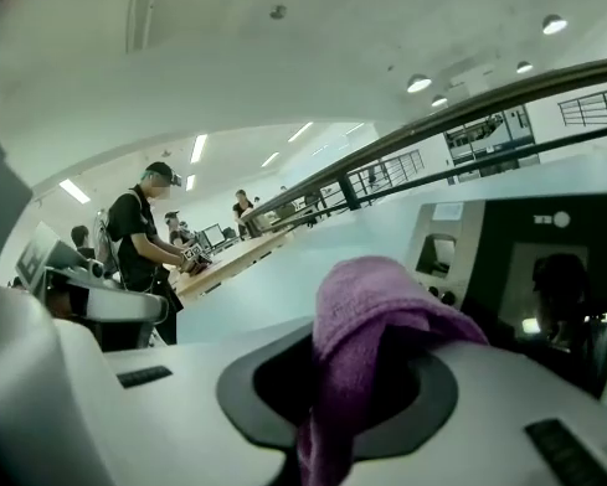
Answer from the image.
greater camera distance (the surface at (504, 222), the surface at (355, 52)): the surface at (355, 52)
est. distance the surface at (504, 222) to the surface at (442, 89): 655.8 centimeters
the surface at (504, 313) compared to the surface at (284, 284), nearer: the surface at (504, 313)
